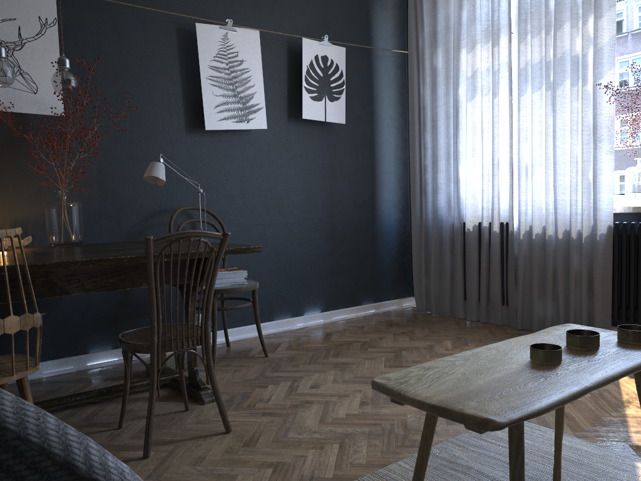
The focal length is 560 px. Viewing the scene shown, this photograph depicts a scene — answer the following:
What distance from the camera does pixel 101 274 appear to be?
2.29 meters

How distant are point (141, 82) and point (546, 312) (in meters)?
2.95

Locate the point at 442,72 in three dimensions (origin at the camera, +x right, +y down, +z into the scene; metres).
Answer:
(0.93, -1.34, 4.21)

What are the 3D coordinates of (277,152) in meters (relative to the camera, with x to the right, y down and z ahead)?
(-0.31, -0.69, 3.98)

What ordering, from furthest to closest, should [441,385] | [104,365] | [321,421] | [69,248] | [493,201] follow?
[493,201], [104,365], [69,248], [321,421], [441,385]

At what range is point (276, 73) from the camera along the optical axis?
12.9ft

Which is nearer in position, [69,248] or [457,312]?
[69,248]

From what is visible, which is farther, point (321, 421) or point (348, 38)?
point (348, 38)

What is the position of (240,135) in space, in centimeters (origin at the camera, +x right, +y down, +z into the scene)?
(-55, -78, 379)

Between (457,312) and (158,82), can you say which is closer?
(158,82)

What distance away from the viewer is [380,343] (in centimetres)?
358

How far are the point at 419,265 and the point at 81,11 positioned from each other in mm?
2972

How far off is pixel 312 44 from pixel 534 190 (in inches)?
73.3

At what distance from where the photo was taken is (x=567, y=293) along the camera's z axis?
357cm

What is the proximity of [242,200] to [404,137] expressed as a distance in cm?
169

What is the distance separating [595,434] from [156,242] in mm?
1767

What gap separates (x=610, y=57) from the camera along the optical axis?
3.27 metres

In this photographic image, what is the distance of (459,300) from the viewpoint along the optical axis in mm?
4249

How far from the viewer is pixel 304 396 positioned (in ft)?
8.60

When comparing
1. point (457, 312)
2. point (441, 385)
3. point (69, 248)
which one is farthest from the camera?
point (457, 312)

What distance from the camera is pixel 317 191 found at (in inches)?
166

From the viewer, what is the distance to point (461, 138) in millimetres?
4182

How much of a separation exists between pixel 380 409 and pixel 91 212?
200 cm
